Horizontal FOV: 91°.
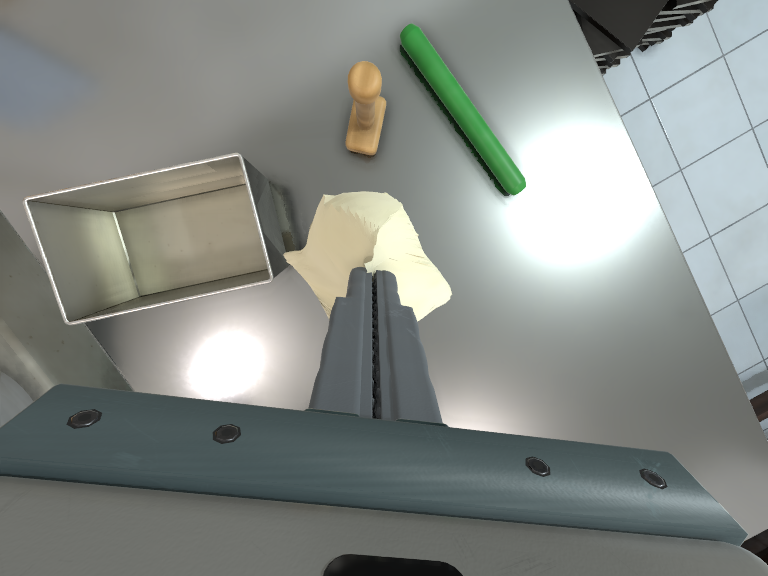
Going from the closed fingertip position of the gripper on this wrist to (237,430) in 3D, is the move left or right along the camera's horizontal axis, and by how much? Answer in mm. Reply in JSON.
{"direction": "left", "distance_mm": 19}

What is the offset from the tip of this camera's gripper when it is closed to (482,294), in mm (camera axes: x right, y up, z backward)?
(176, -10, -438)

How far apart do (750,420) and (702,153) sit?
4.021 feet

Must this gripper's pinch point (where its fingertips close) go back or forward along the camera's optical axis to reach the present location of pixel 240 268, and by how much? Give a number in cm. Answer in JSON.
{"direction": "forward", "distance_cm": 41.1}

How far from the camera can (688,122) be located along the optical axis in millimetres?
1453

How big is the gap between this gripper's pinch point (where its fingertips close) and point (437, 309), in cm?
45.1

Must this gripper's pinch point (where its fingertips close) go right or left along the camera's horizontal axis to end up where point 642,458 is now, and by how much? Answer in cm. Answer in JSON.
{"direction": "right", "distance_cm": 6.2}

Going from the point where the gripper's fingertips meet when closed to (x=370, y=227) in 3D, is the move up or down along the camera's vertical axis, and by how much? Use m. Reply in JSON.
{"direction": "up", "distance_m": 0.034}

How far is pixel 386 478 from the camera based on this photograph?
64 mm

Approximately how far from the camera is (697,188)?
1491 millimetres

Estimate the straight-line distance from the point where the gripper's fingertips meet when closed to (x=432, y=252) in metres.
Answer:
0.44

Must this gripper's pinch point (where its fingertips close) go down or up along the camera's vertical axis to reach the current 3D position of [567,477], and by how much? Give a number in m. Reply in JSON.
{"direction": "down", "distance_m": 0.035}

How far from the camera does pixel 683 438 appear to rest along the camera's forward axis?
702 mm

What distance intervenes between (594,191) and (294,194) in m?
0.50

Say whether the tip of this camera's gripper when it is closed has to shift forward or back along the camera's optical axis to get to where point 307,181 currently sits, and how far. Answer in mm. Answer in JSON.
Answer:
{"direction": "forward", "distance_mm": 400}

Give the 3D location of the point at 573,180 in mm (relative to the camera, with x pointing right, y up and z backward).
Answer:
(314, 178, -625)

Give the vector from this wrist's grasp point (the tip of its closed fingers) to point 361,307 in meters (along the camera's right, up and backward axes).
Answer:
(-0.002, -0.007, 0.056)

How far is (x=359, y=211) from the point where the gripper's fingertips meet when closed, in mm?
46

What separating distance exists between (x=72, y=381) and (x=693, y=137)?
2408 millimetres

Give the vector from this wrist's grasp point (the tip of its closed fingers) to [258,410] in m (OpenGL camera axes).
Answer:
(-0.017, -0.023, 0.134)
